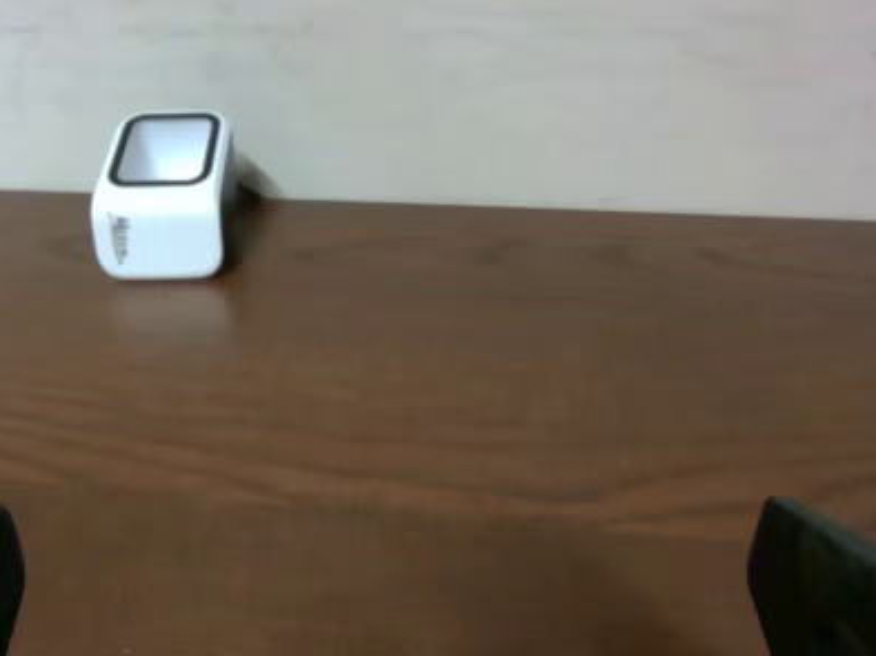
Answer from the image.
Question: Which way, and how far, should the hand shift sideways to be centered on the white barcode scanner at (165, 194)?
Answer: Best guess: 14.4 cm left.

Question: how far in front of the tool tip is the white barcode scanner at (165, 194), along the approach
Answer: About 39.2 cm.

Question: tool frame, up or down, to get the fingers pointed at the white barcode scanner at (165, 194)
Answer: Go down.

